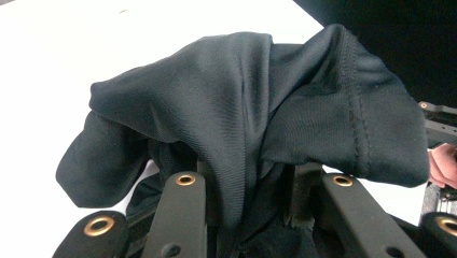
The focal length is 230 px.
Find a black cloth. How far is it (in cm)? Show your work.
Pixel: (252, 104)
Endpoints: (198, 41), (270, 223)
Span in the image = sqrt((270 - 198)**2 + (223 - 41)**2) = 196 px
True span ~ 7.6 cm
Depth = focal length * true span / span in the image = 230 * 7.6 / 196 = 8.9 cm
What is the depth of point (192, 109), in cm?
8.1
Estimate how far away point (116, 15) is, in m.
0.307
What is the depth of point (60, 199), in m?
0.212
